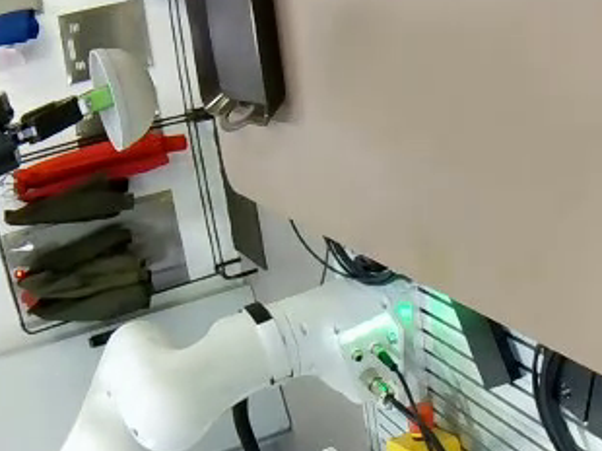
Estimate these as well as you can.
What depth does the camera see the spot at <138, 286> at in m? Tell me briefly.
Roughly 4.62 meters from the viewpoint.

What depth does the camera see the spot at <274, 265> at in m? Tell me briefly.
Roughly 4.99 meters from the viewpoint.

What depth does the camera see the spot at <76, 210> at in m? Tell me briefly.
Roughly 4.41 meters from the viewpoint.

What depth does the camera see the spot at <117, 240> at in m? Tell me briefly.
Roughly 4.64 meters from the viewpoint.

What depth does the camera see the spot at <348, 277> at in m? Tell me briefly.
Roughly 0.99 meters from the viewpoint.

